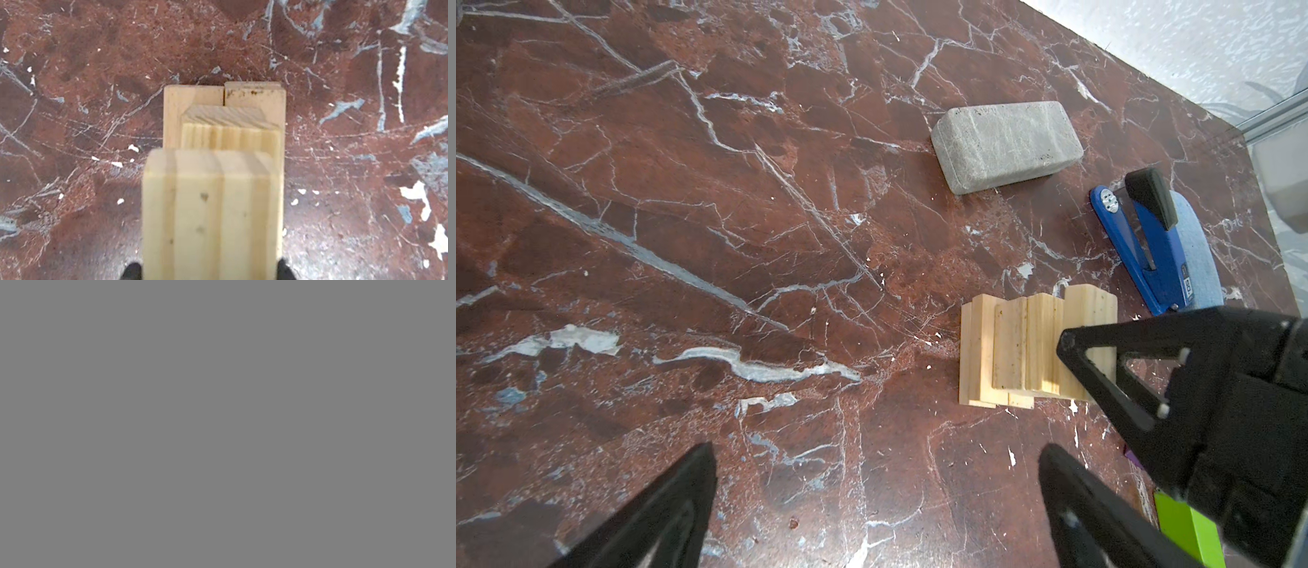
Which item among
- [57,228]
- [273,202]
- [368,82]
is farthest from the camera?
[57,228]

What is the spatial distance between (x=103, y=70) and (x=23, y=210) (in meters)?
0.079

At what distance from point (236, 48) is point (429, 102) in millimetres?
91

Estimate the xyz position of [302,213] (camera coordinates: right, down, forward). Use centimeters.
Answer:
(3.7, 3.1, 19.3)

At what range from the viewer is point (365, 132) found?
184mm

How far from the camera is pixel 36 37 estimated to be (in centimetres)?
18.2

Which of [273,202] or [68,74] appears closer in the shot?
[273,202]

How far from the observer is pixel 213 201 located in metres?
0.085

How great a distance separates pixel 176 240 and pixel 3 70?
15.1 centimetres

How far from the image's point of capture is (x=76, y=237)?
0.659ft

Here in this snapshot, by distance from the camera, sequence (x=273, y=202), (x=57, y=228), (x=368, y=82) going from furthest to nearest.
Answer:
1. (x=57, y=228)
2. (x=368, y=82)
3. (x=273, y=202)

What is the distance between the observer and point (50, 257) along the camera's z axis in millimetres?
203

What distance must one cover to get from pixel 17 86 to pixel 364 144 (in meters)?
0.172

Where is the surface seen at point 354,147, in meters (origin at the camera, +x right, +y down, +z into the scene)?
(0.060, 0.002, 0.186)

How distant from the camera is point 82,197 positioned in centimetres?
19.7

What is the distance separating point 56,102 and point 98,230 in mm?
64

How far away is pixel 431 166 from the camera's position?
0.611 feet

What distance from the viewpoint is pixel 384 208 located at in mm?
191

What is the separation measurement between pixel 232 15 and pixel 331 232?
0.107m

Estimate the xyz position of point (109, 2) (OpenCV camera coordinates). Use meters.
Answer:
(-0.057, -0.064, 0.177)

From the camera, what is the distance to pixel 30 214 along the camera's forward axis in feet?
0.656

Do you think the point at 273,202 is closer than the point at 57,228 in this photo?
Yes

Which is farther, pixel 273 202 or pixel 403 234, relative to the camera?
pixel 403 234
